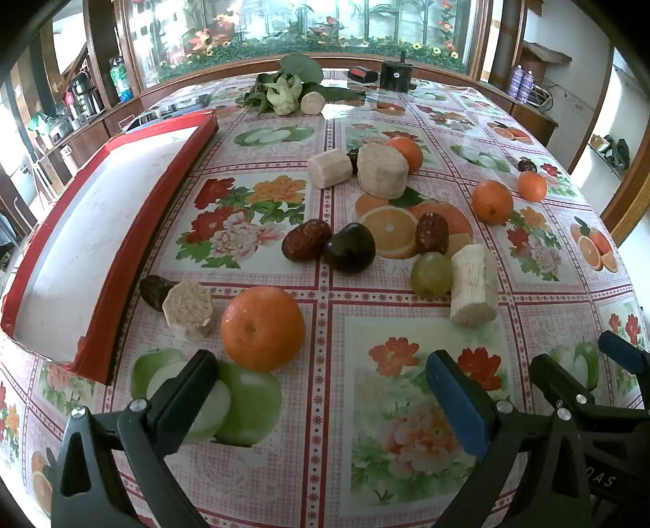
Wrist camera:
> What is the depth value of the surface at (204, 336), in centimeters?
11.4 centimeters
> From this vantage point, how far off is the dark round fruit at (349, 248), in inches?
4.9 inches
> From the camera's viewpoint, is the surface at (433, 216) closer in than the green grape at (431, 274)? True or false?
false
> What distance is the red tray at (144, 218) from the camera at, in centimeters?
13.3 centimeters
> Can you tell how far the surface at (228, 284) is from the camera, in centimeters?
13.4 centimeters
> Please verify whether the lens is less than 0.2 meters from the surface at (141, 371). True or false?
true
